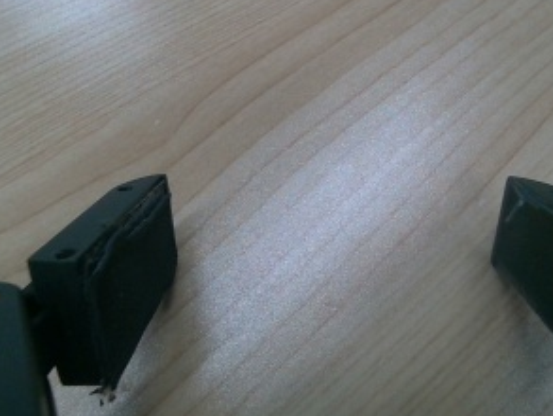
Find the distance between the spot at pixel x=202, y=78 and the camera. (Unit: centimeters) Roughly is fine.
13

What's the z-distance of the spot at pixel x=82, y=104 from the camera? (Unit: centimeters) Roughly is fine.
13

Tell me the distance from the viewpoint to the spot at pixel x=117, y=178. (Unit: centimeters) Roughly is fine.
12

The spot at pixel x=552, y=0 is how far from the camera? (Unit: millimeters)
139

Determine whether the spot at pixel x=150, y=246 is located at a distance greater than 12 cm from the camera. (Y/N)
N

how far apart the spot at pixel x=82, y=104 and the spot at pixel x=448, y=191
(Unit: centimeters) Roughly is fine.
11

